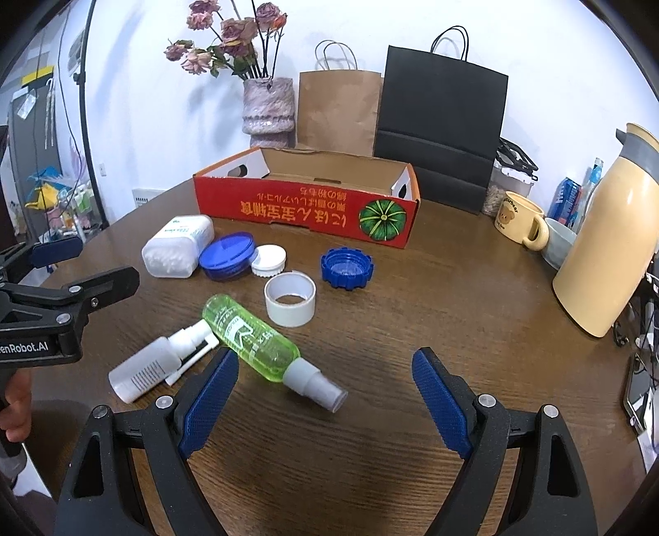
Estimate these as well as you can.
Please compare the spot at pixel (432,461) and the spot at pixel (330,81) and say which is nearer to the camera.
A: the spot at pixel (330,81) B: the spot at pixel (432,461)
B: the spot at pixel (432,461)
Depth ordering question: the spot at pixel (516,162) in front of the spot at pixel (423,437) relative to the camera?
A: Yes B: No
B: No
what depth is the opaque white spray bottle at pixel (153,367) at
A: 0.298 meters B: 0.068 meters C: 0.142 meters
C: 0.142 meters
